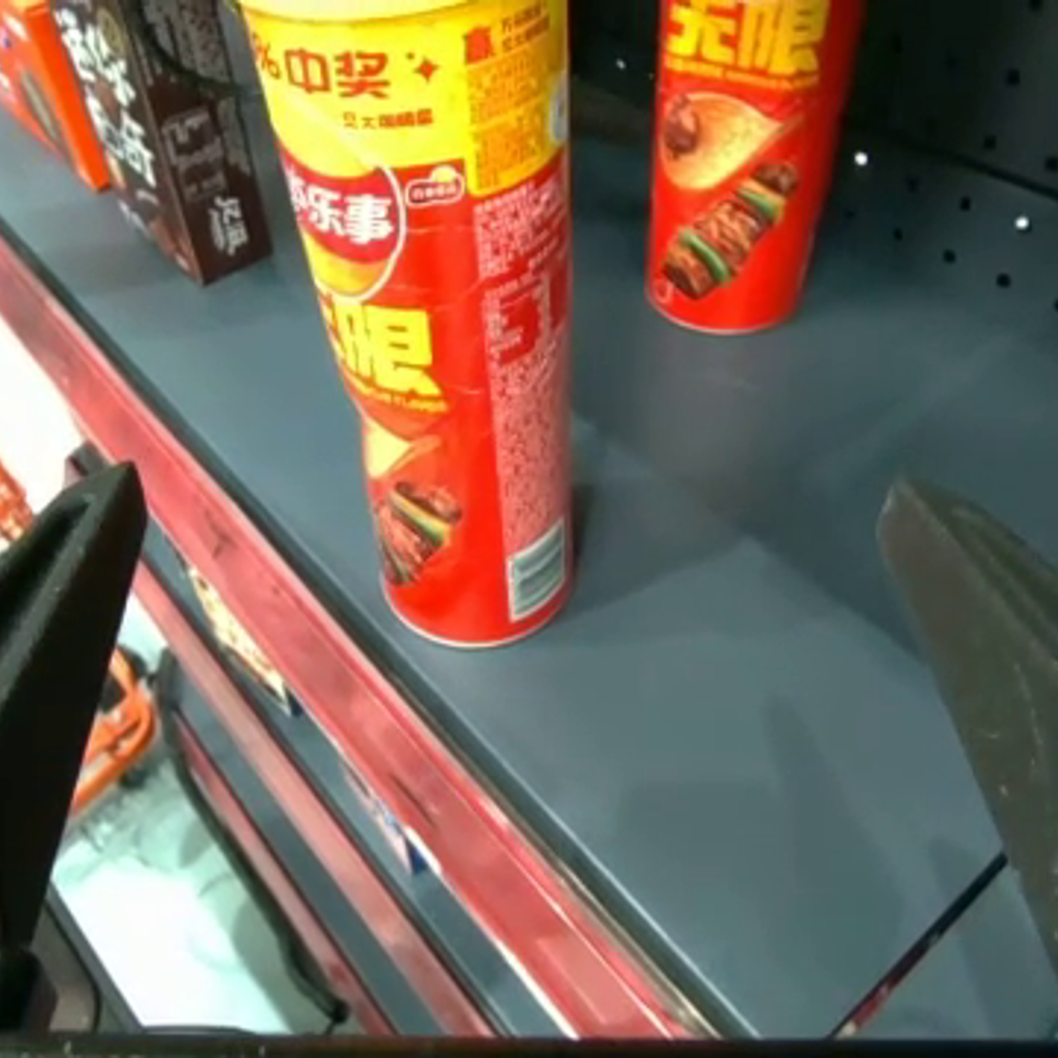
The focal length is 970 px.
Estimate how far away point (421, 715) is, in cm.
31.8
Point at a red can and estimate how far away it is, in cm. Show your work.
Position in the image: (753, 54)
Opposite edges: (656, 157), (829, 169)
Size in pixels = √((829 − 656)² + (169 − 157)²) = 173 px
Real size ≈ 6.8 cm
Depth = focal length × real size ÷ size in pixels = 970 × 6.8 ÷ 173 = 38.1 cm
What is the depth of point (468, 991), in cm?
63.7
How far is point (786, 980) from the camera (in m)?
0.250
